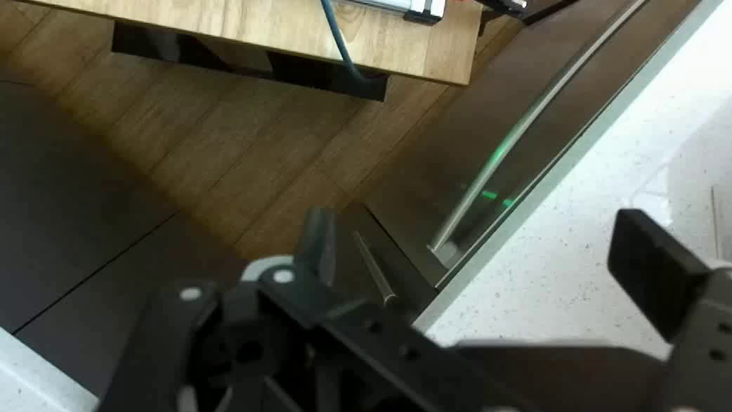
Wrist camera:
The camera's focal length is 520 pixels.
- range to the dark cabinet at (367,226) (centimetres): 99.2
